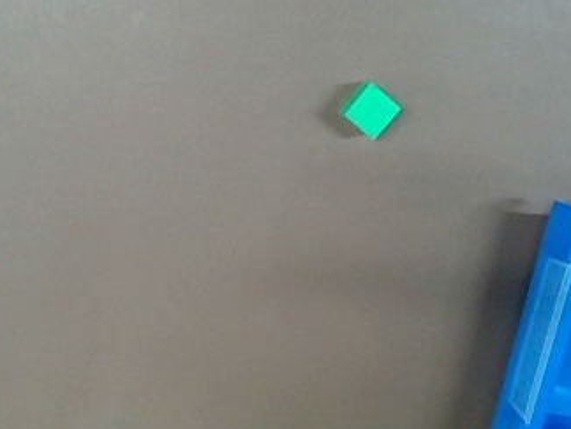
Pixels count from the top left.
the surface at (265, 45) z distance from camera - 0.59 metres
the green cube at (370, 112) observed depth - 0.59 metres
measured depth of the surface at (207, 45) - 0.59 metres
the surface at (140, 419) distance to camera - 0.66 metres
